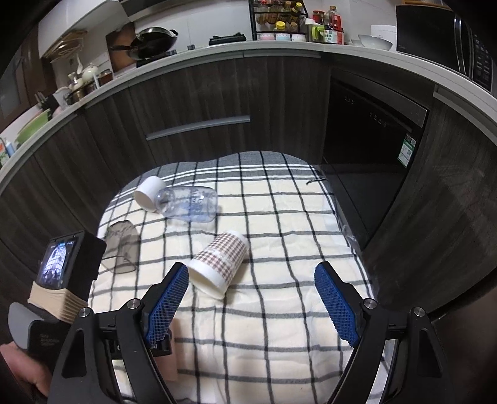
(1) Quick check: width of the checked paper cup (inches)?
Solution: I'd say 2.3 in.
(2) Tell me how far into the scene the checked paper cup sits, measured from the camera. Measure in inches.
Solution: It's about 9.8 in away.
